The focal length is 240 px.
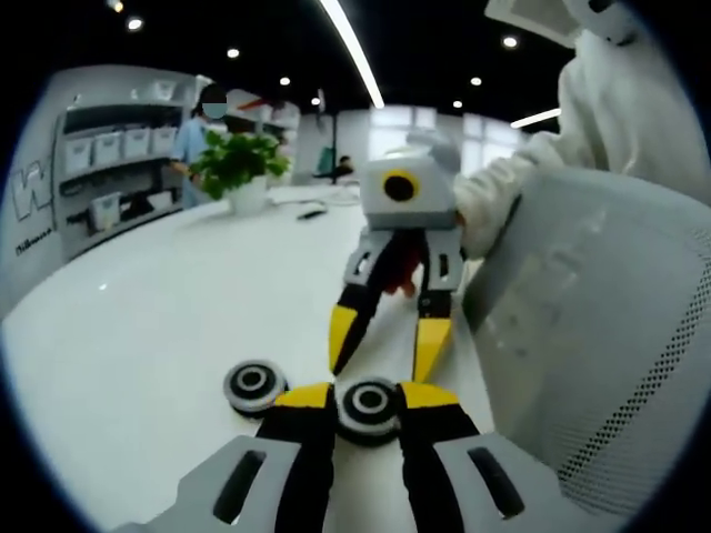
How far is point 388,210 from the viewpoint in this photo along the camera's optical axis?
0.595 ft

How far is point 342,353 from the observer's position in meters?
0.16

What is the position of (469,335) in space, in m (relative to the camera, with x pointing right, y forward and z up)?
(0.102, 0.199, -0.060)

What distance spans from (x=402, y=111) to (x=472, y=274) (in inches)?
194.15

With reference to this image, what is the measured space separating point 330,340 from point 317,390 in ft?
0.22

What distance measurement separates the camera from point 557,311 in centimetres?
14.3

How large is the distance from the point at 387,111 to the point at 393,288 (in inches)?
197.54

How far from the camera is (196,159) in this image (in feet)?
3.88

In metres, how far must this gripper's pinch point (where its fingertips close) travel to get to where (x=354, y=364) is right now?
0.06

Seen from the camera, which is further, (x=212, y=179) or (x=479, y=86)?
(x=479, y=86)

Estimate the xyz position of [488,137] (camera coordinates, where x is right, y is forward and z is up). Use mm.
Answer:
(2643, 3761, 2788)

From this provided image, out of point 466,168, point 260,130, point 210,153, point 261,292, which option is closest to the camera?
point 261,292

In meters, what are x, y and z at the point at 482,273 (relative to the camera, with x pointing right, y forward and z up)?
(0.145, 0.254, -0.002)

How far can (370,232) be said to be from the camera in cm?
21.1

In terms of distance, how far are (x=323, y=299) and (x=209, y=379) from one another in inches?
5.78

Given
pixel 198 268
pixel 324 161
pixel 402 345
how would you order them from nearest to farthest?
1. pixel 402 345
2. pixel 198 268
3. pixel 324 161

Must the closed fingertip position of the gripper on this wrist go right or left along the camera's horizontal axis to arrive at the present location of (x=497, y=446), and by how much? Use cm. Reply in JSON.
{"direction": "right", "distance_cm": 3.6}

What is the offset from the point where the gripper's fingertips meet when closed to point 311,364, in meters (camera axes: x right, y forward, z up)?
(-0.040, 0.052, -0.012)

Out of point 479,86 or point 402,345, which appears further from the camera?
point 479,86

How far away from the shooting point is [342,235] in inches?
18.82

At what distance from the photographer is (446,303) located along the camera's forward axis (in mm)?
150

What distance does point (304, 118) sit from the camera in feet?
12.65

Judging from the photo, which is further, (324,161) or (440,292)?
(324,161)

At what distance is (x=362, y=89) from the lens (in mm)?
3649

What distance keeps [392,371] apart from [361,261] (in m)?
0.09

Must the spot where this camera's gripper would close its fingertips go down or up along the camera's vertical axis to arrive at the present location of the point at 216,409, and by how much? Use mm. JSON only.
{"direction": "down", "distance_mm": 33}

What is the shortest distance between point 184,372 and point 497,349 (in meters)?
0.28
